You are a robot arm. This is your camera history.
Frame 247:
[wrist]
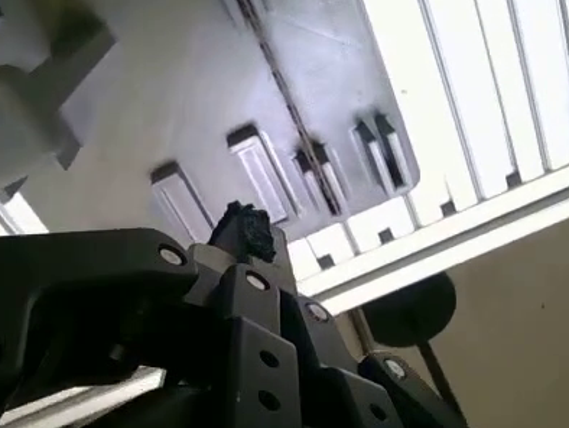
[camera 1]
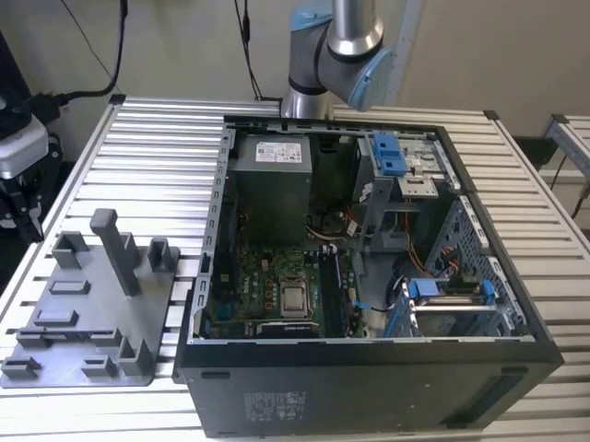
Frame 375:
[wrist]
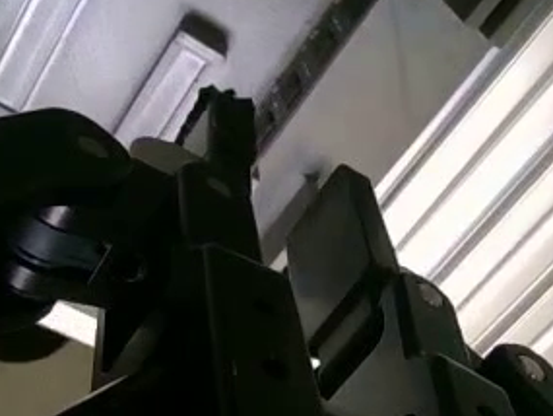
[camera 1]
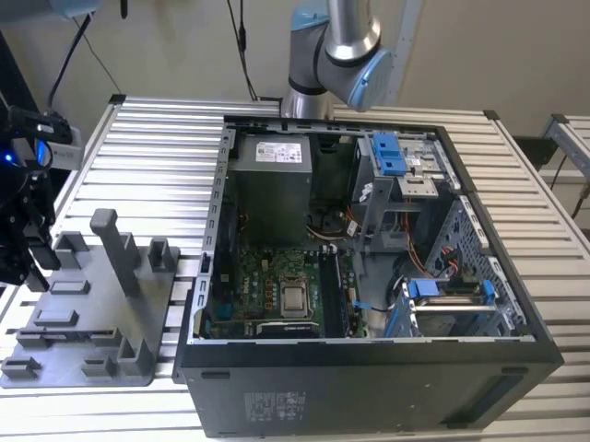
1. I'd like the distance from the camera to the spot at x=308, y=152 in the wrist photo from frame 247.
Its depth is about 31.5 centimeters.
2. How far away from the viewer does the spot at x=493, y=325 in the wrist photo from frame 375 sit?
That's 32.3 centimeters.
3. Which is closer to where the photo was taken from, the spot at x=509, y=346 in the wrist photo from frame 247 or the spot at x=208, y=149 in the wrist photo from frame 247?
The spot at x=208, y=149 in the wrist photo from frame 247 is in front.
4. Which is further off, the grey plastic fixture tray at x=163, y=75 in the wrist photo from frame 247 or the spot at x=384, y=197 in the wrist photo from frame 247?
The spot at x=384, y=197 in the wrist photo from frame 247 lies farther out.
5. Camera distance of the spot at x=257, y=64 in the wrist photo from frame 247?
29.3 centimeters from the camera.
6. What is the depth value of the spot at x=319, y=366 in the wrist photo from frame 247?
About 10.2 centimeters from the camera.
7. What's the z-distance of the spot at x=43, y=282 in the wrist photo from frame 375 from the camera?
Looks like 10.1 centimeters.
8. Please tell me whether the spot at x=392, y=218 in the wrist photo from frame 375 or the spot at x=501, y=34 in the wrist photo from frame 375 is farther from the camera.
The spot at x=392, y=218 in the wrist photo from frame 375 lies farther out.
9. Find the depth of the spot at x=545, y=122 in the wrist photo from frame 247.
Depth: 33.4 centimeters.
